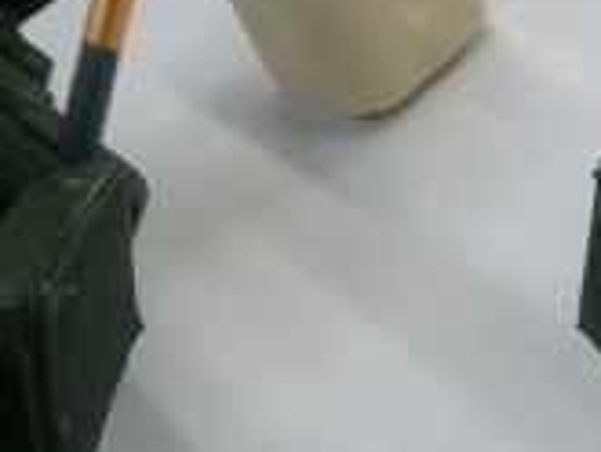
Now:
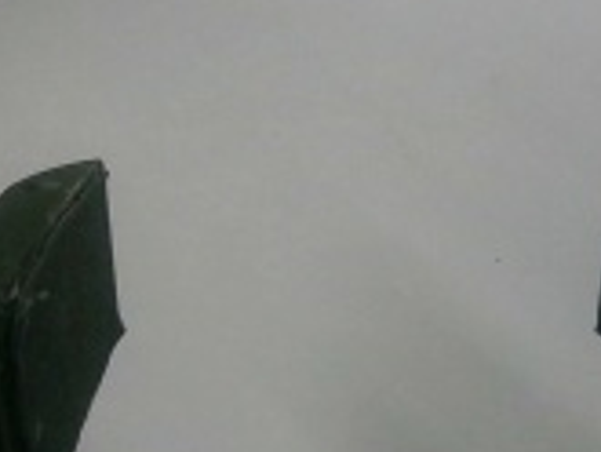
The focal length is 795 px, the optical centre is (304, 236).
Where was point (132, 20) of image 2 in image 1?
[314, 346]
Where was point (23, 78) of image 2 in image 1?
[208, 422]
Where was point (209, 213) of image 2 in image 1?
out of view
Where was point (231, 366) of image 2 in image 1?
out of view
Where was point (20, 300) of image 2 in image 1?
on the gripper
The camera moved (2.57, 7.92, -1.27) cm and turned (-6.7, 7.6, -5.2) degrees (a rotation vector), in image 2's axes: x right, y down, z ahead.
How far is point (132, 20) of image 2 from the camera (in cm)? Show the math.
In image 1: (314, 346)
Lens distortion: small
With the camera's turn undone = (314, 346) rotated by (6.7, -7.6, 5.2) degrees = (203, 248)
Shift in y = 248 - 20 = 228 px
Pixels from centre = 248 - 236 = 12 px
Depth = (focal length * move down - pixels from centre * move ahead) / shift = (795 * 7.92 - 12 * (-1.27)) / 228 = (6296.4 - (-15.24)) / 228 = 6311.64 / 228 = 27.7 cm
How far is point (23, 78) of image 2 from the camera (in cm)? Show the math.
In image 1: (208, 422)
Lens distortion: small
With the camera's turn undone = (208, 422) rotated by (6.7, -7.6, 5.2) degrees = (89, 315)
Shift in y = 315 - 78 = 237 px
Pixels from centre = 315 - 236 = 79 px
Depth = (focal length * move down - pixels from centre * move ahead) / shift = (795 * 7.92 - 79 * (-1.27)) / 237 = (6296.4 - (-100.33)) / 237 = 6396.73 / 237 = 27.0 cm
